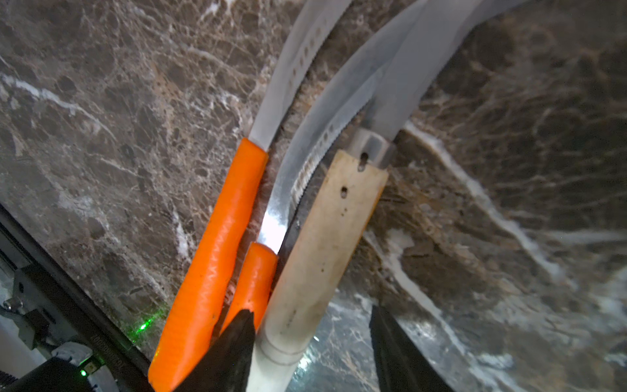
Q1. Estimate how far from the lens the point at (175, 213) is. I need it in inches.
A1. The range from the camera to the point at (175, 213) is 5.0 in.

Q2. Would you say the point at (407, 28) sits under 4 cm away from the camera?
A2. no

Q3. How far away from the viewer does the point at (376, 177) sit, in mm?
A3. From the lens, the point at (376, 177) is about 71 mm away.

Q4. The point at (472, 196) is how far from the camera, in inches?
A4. From where the picture was taken, the point at (472, 196) is about 3.2 in away.

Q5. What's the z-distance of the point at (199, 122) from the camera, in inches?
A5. Looking through the camera, the point at (199, 122) is about 4.3 in away.

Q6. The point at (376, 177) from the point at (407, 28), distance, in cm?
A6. The point at (376, 177) and the point at (407, 28) sit about 5.0 cm from each other.

